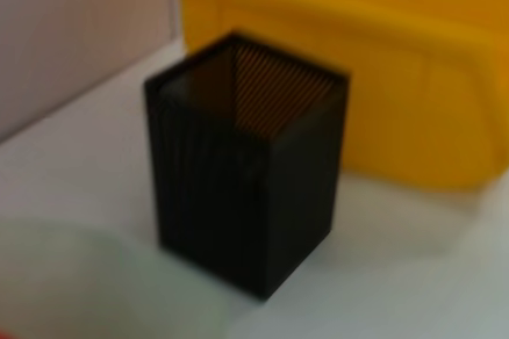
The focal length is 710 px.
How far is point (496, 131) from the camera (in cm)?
40.5
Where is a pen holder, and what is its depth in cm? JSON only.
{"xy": [245, 116], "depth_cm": 39.9}
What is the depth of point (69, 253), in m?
0.320
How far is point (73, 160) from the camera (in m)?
0.444
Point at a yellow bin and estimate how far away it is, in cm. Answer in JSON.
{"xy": [471, 55], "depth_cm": 37.2}
